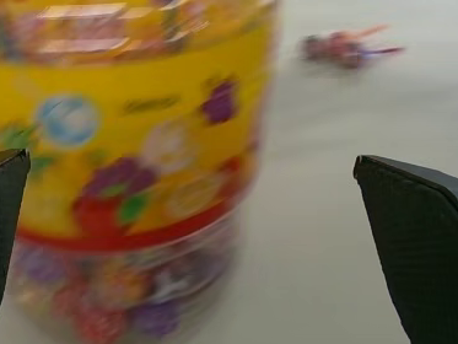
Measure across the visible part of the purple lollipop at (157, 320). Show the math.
Real size ≈ 2.1 cm
Endpoints: (132, 324), (180, 317)
Size in the image = √((180 − 132)² + (324 − 317)²) = 49 px
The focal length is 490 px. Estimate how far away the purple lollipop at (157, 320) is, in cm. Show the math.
Depth = focal length × real size ÷ size in the image = 490 × 2.1 ÷ 49 = 21.0 cm
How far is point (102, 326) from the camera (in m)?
0.201
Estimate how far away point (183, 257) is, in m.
0.184
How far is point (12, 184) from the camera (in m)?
0.090
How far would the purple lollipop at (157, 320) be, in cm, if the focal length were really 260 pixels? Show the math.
Depth = focal length × real size ÷ size in the image = 260 × 2.1 ÷ 49 = 11.1 cm
